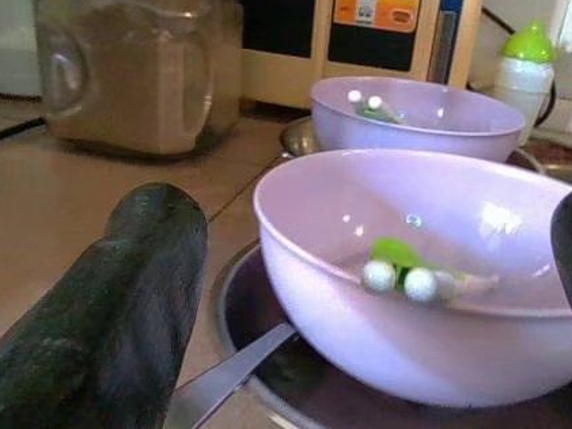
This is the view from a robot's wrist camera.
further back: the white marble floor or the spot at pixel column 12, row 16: No white marble floor visible.
metal utensil handle position in the image: column 213, row 384
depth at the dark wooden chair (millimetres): Not in this picture.
